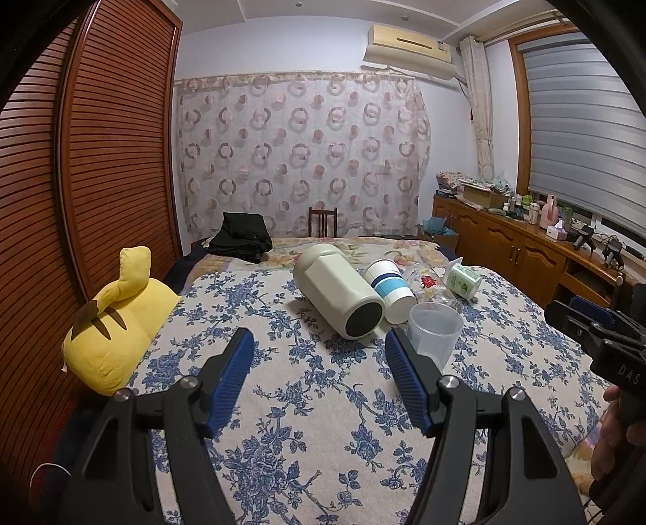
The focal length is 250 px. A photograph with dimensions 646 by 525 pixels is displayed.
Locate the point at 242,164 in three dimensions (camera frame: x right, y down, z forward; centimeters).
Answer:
(-68.5, -88.7, 192.3)

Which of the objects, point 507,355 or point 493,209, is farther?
point 493,209

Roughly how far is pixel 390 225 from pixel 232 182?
1.488 m

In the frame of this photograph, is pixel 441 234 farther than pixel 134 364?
Yes

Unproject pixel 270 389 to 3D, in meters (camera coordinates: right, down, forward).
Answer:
(-0.054, 0.127, 0.235)

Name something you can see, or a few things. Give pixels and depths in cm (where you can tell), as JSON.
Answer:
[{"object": "pale green tumbler", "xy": [337, 293], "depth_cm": 30.0}, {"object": "chair", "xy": [323, 222], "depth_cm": 219.9}, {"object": "louvered wardrobe", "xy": [101, 162]}, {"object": "small green cup", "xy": [462, 281], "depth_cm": 38.8}, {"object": "translucent plastic cup", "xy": [434, 329]}, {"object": "yellow plush toy", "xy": [117, 323], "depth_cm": 43.7}]

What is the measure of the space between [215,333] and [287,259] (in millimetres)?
962

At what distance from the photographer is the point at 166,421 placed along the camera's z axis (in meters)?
0.052

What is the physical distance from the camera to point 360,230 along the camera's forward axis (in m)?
2.265

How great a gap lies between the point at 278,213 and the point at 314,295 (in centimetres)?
190.8

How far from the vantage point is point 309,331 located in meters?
0.329

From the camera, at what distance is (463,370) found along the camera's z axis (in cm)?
25.0

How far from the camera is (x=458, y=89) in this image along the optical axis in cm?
175.1

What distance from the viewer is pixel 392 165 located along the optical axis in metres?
2.031

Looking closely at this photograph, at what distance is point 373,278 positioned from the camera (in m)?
0.367

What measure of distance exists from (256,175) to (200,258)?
113.9 centimetres

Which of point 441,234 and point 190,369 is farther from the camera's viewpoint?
point 441,234

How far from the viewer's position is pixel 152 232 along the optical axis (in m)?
0.937
